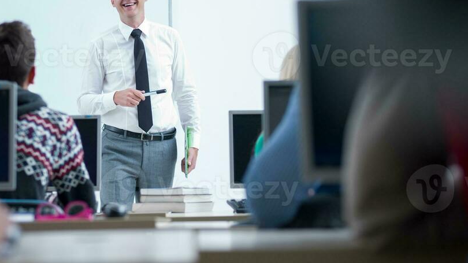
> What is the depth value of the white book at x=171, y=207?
around 3.956 m
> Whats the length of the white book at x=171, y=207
around 0.270 m
